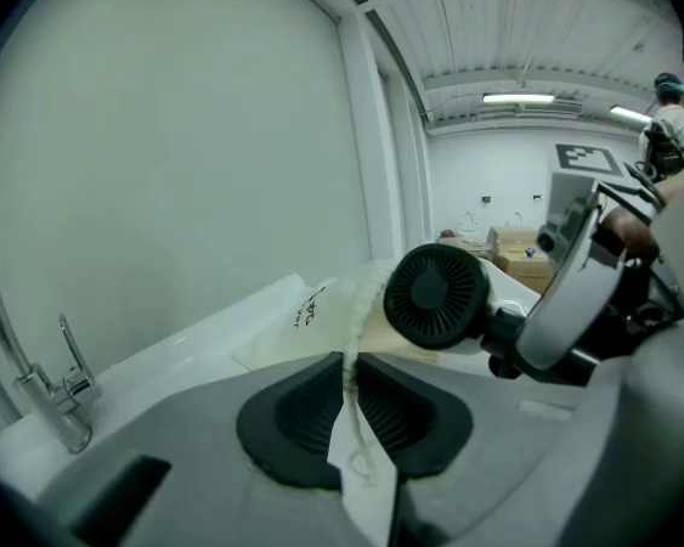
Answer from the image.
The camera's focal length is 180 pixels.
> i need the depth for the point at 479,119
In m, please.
approx. 2.41 meters
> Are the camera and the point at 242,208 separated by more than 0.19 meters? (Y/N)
Y
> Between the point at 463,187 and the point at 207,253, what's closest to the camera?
the point at 207,253
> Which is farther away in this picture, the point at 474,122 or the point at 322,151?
the point at 474,122
